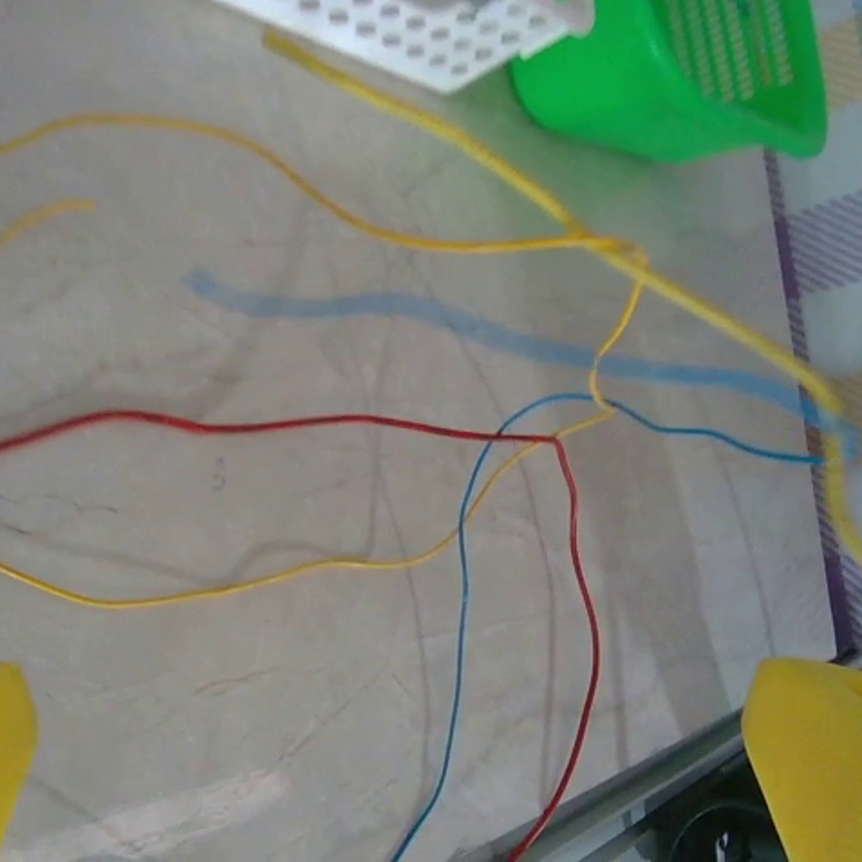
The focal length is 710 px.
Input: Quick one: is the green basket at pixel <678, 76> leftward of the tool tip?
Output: no
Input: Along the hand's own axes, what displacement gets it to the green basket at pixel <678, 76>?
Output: right: 13.8 cm, up: 7.7 cm, forward: 29.8 cm
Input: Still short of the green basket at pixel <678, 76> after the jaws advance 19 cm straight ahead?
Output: yes
